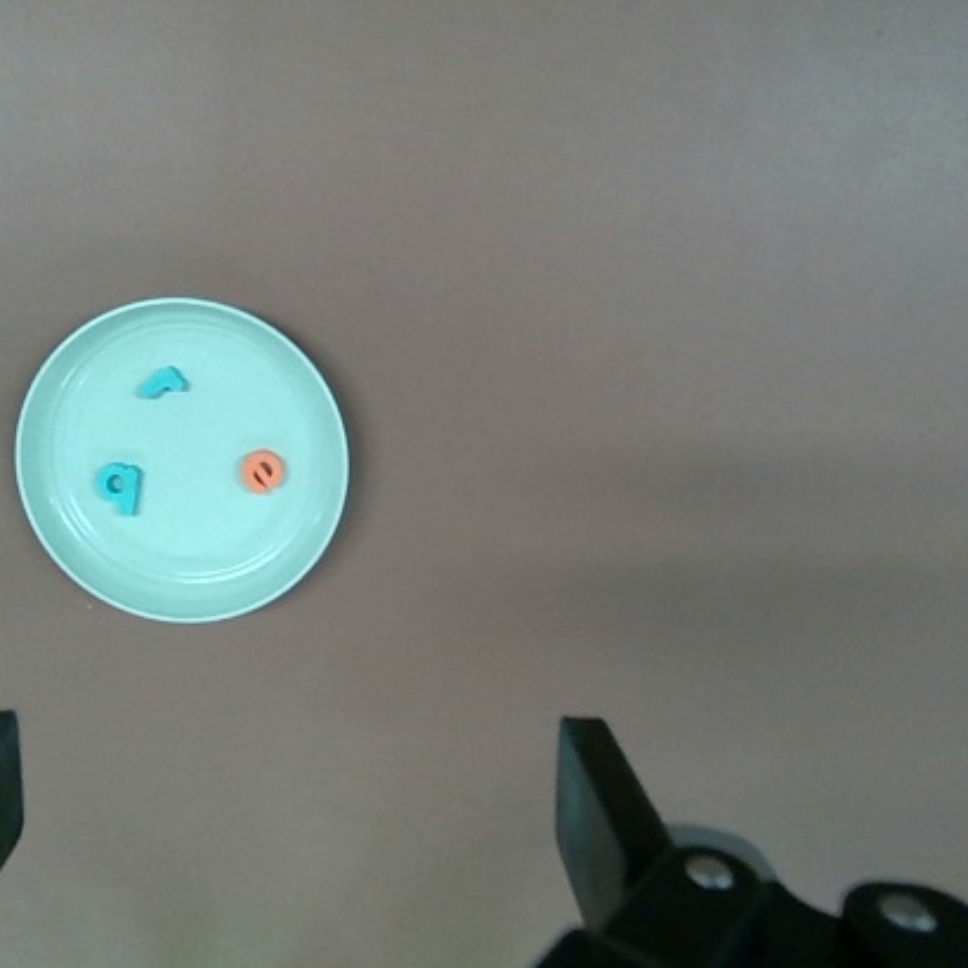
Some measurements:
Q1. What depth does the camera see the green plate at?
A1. About 57.0cm

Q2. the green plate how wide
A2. About 19.8cm

